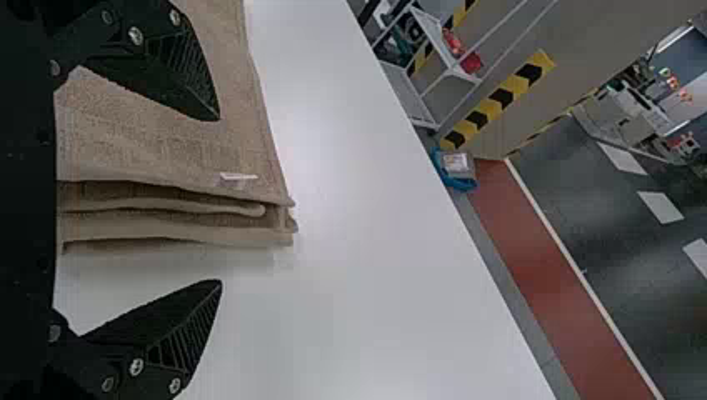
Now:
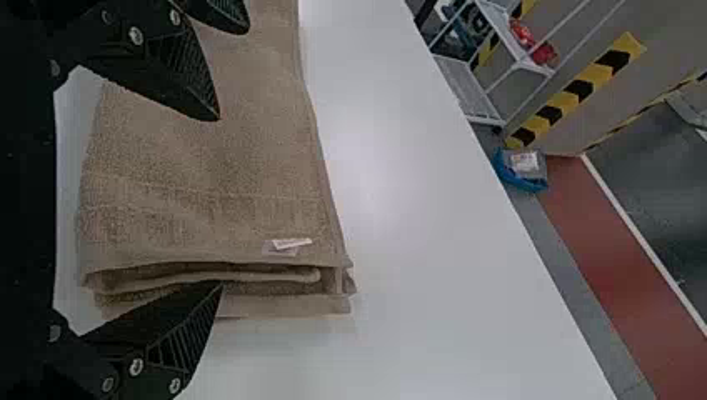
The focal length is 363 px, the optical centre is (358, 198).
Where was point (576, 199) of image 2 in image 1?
[500, 198]
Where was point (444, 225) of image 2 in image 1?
[378, 185]
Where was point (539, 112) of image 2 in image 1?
[468, 117]
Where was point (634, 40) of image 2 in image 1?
[546, 56]
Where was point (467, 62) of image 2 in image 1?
[404, 68]
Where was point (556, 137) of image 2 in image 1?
[482, 141]
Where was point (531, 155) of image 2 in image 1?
[461, 156]
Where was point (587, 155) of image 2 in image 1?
[510, 159]
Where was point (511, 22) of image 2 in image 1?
[443, 32]
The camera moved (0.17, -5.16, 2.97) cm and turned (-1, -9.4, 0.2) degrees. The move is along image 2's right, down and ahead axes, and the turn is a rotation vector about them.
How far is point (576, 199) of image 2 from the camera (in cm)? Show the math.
Match in image 1: (500, 198)
Lens distortion: small
Without the rotation = (500, 198) rotated by (1, 9.4, -0.2) degrees = (574, 191)
Shift in y = 191 - 199 = -8 px, too small to triangulate
Depth ≈ 231.5 cm
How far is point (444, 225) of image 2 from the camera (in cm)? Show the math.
Match in image 1: (378, 185)
Lens distortion: small
Without the rotation = (378, 185) rotated by (1, 9.4, -0.2) degrees = (439, 178)
Shift in y = 178 - 225 = -47 px
Pixels from centre = 178 - 198 = -20 px
Depth = (focal length · move down - pixels from centre · move ahead) / shift = (363 · (-5.16) - (-20) · 2.97) / (-47) = (-1873.08 - (-59.4)) / (-47) = -1813.68 / (-47) = 38.6 cm
